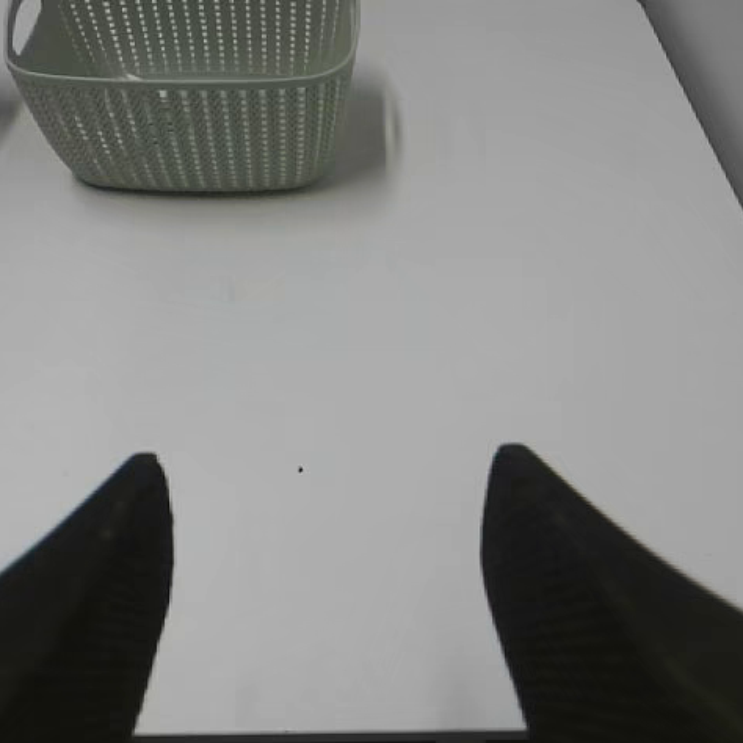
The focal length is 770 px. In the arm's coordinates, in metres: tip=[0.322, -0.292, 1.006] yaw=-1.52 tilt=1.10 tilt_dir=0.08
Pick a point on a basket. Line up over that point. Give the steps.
Basket: at (155, 94)
Where the gripper would land: below the image
Error right in the image: about -0.097 m
Error up in the image: about 0.322 m
Image right, in the arm's axes = (cos(yaw), sin(yaw)) = (cos(-1.52), sin(-1.52)) = (0.051, -0.999)
Image up, in the arm's axes = (-sin(yaw), cos(yaw)) = (0.999, 0.051)
Move = error right * image right + error up * image up = -0.097 * (0.051, -0.999) + 0.322 * (0.999, 0.051) = (0.317, 0.113) m
Target = tip + move = (0.322, -0.292) + (0.317, 0.113) = (0.639, -0.179) m
Distance to move = sqrt(0.317^2 + 0.113^2) = 0.337 m
Lined up already (within 0.02 m)? 0.337 >= 0.02, so no
